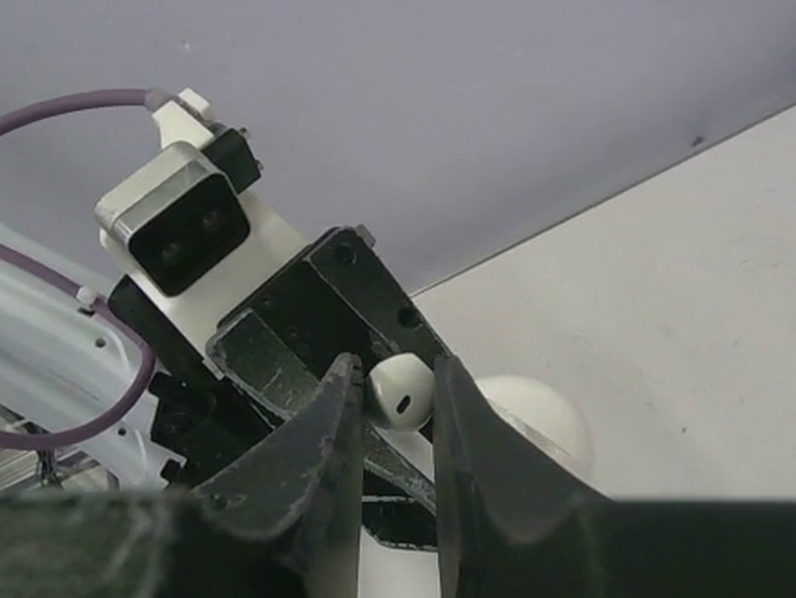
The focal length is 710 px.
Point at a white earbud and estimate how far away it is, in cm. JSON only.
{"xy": [398, 382], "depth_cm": 14.5}
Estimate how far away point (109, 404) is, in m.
0.390
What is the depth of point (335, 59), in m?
0.678
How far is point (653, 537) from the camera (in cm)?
3.3
